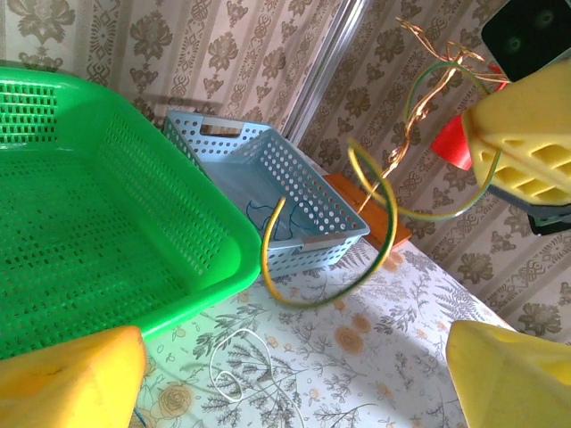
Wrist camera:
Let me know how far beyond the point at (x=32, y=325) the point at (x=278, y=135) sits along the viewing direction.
0.348 metres.
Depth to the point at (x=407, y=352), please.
0.459 metres.
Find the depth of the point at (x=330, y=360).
0.396 metres.
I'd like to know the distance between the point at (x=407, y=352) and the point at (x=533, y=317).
0.372 metres.
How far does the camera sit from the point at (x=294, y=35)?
0.722 metres.
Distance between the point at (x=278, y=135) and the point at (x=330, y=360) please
0.397 metres.
